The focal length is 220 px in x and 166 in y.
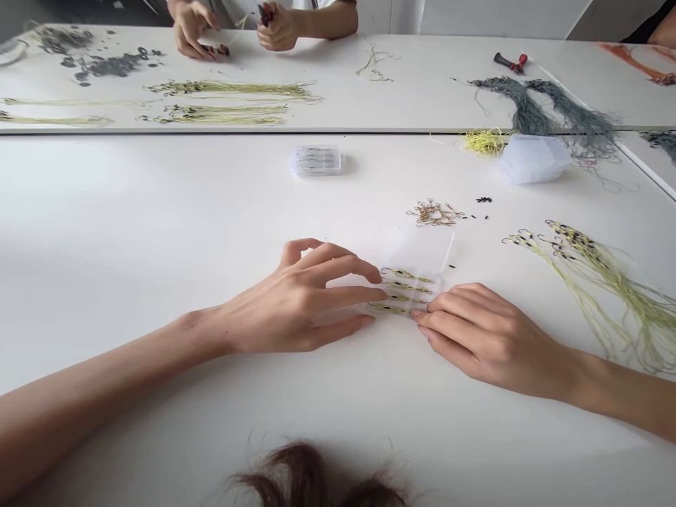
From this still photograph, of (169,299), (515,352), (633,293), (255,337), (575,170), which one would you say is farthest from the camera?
(169,299)

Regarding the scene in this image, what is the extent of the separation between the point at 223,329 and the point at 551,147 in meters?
0.445

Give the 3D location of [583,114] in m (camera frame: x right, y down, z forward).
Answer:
(0.440, -0.334, 0.324)

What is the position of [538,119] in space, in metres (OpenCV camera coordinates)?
(0.346, -0.310, 0.326)

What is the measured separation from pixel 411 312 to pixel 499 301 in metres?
0.079

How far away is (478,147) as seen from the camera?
1.053 feet

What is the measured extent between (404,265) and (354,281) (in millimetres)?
63

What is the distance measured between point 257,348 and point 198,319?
0.053 metres

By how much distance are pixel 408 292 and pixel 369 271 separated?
58 mm

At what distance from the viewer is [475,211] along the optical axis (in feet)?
0.879

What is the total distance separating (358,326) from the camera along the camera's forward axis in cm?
19.3

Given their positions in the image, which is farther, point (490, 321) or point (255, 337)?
point (255, 337)

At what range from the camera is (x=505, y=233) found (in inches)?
9.67

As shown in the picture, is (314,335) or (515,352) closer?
(515,352)

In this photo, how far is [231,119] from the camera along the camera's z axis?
390 mm

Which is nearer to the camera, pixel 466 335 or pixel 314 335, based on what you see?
pixel 466 335

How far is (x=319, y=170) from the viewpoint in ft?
1.031

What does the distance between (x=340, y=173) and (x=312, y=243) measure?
0.181 meters

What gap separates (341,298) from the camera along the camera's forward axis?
17.4 cm

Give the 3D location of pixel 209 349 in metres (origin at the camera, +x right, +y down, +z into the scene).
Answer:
(-0.087, 0.089, 0.175)

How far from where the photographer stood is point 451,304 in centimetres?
16.7

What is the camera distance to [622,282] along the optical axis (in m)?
0.197

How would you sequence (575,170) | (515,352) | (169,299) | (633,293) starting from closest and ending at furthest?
(515,352)
(633,293)
(575,170)
(169,299)
